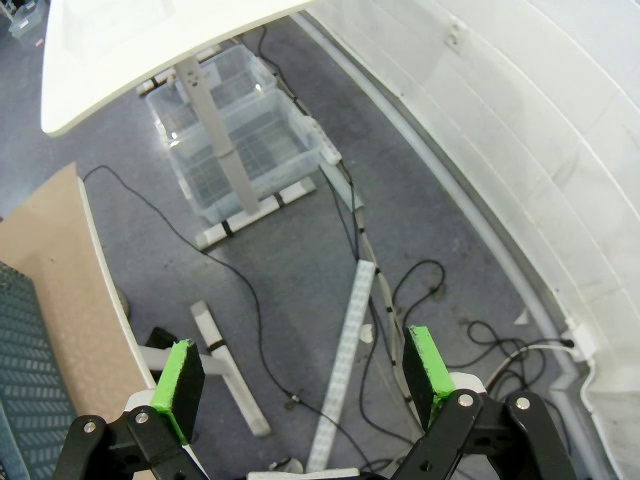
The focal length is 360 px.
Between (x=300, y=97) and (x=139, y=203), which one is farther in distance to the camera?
(x=300, y=97)

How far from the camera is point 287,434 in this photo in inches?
43.53

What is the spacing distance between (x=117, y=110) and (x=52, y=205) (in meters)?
1.537

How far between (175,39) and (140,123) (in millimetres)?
1253

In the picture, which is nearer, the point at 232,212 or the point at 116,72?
the point at 116,72

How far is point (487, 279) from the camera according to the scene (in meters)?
1.234

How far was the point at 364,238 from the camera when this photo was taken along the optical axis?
51.47 inches

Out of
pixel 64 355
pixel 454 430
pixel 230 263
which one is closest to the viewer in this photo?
pixel 454 430

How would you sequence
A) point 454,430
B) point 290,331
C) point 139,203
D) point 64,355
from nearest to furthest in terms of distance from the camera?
point 454,430, point 64,355, point 290,331, point 139,203

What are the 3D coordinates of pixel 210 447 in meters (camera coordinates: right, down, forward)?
(-0.376, 0.689, 1.097)

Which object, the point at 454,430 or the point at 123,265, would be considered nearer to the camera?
the point at 454,430

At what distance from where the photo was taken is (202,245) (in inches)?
52.53

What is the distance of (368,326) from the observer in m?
1.210

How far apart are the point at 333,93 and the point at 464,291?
1023mm

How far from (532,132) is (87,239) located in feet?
3.463

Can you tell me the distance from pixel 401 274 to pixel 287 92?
3.168 ft

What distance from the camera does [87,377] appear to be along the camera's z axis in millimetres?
349

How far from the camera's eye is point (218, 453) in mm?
1088

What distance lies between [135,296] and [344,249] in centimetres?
83.2

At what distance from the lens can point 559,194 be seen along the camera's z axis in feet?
2.880

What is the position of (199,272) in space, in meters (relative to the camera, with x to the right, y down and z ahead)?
(-0.448, 0.089, 1.317)

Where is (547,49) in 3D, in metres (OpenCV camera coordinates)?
(0.541, -0.472, 0.648)

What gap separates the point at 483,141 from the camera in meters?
1.099
